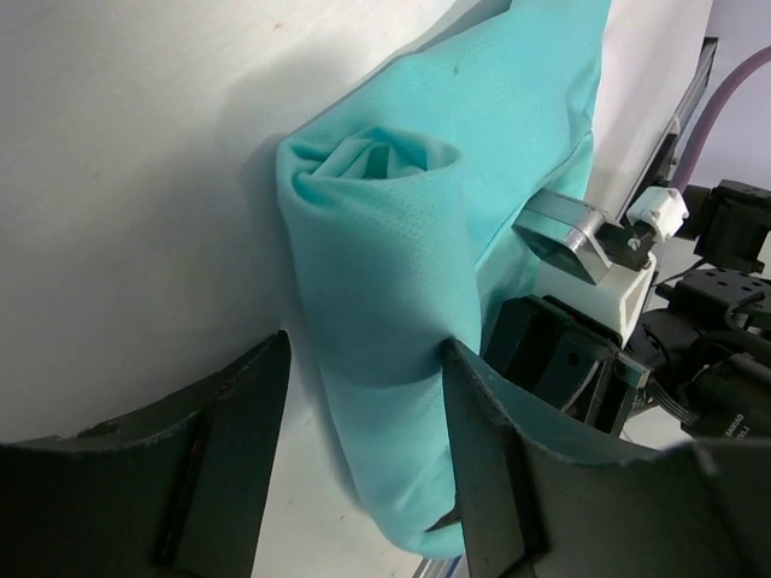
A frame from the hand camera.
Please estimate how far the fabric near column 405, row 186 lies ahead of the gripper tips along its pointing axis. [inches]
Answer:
0.5 inches.
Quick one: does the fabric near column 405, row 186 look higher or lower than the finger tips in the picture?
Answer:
Higher.
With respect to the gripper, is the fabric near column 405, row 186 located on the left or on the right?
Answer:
Right.
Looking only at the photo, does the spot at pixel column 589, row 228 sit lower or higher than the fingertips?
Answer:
Higher.
